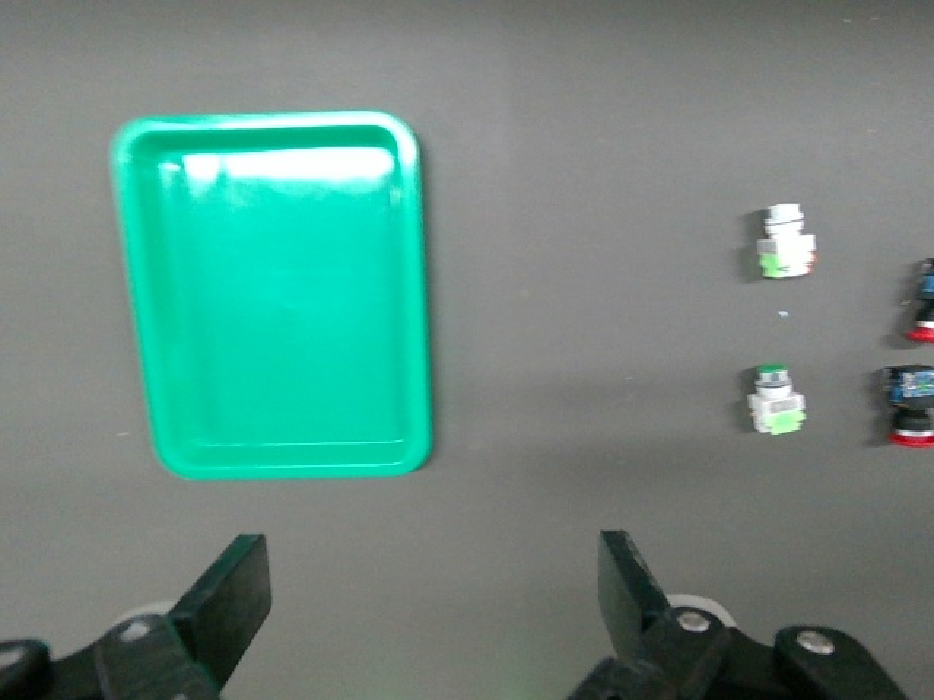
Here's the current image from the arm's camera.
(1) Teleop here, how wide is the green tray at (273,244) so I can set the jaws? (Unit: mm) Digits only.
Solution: 265
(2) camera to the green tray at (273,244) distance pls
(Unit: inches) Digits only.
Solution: 20.7
